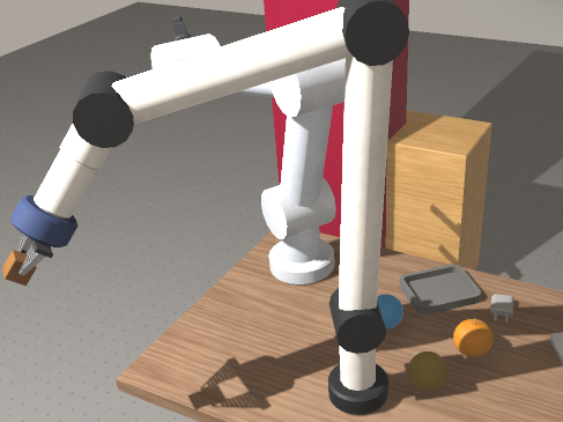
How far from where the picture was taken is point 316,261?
137.2 cm

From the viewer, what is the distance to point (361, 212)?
2.995 feet

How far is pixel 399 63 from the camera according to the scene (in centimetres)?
244.3

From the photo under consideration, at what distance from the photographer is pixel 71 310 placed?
9.285 feet

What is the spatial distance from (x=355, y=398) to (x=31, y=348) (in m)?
1.903

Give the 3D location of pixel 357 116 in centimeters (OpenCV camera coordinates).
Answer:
(9.0, -11.1, 85.2)

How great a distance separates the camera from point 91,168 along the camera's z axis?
0.914 meters

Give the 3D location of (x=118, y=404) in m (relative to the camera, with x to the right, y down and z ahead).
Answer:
(-0.535, 0.634, 2.365)

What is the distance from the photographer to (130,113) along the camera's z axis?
0.880 m

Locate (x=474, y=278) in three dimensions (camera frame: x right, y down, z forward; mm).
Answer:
(366, 127, 1348)

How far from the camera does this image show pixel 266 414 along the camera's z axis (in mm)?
1087

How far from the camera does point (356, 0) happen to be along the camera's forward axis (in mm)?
796

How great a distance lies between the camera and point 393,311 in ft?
3.951
